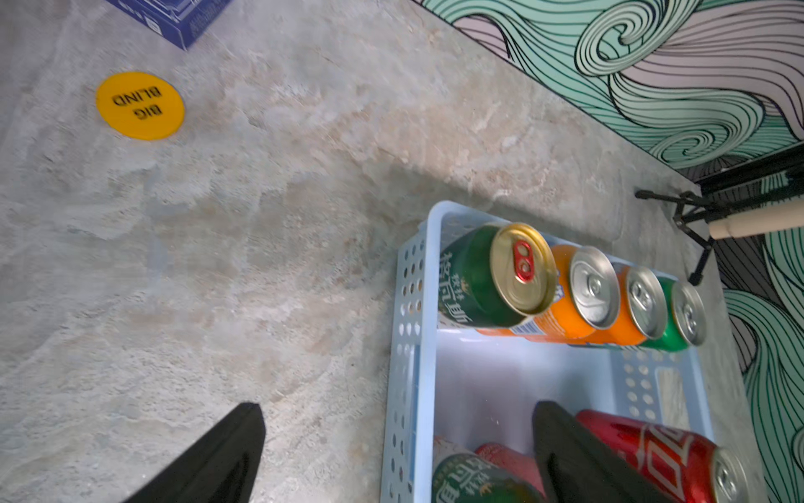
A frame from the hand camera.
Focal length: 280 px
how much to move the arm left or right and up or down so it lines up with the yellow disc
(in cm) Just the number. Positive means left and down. [18.4, -8.8]
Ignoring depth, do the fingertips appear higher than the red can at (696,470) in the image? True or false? true
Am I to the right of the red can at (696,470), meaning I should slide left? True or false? false
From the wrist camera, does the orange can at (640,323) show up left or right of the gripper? right
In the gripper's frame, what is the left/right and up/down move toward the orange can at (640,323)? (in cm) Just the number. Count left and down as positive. [-19.0, 5.4]
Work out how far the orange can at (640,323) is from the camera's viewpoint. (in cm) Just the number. 21.8
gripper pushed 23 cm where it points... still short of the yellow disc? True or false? false
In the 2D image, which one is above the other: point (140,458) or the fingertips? the fingertips
